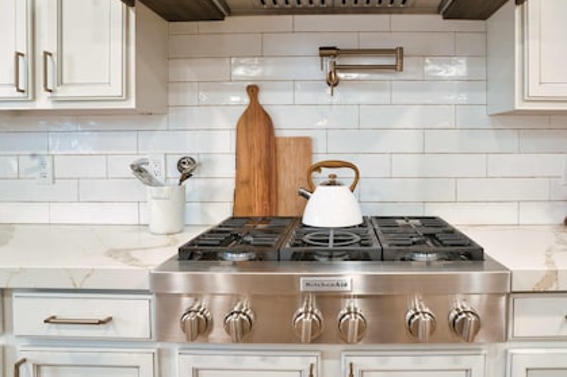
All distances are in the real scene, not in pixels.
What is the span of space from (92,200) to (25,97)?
1.55 feet

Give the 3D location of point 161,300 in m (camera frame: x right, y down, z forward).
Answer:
(-0.30, 0.28, 1.10)

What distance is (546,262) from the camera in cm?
100

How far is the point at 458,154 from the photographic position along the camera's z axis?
1.53 metres

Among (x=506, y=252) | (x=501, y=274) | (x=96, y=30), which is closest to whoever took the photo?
(x=501, y=274)

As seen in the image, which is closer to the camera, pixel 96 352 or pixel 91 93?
pixel 96 352

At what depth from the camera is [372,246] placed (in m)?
1.11

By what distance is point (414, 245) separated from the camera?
1120 millimetres

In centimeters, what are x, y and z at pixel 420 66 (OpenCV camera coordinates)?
(55, -48, 151)

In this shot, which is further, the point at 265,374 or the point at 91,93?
the point at 91,93

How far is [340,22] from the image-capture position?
154 cm

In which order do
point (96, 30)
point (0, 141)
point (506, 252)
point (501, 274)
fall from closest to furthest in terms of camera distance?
point (501, 274) < point (506, 252) < point (96, 30) < point (0, 141)

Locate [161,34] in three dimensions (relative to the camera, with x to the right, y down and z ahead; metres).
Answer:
(-0.46, -0.60, 1.59)

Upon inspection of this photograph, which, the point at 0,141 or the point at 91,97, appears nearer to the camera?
the point at 91,97

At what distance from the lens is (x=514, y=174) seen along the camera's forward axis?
1.51m

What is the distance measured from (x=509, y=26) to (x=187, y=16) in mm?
1179

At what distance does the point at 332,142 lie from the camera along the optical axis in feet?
5.24

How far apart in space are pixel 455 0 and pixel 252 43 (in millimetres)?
784

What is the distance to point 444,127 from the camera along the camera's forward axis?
5.00 feet

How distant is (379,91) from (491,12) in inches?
19.8

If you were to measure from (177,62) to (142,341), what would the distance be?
3.41 feet

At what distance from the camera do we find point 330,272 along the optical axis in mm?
1006

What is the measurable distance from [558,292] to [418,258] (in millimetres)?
359
